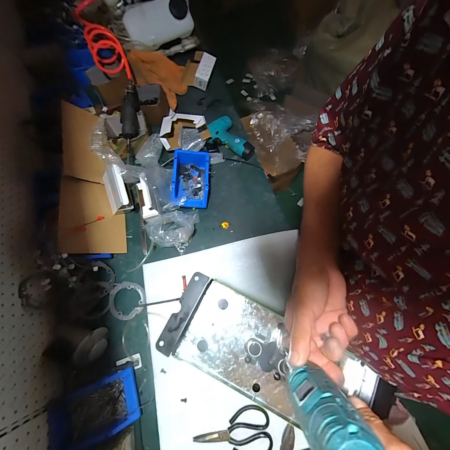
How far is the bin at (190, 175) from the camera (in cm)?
74.2
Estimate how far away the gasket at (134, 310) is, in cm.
66.0
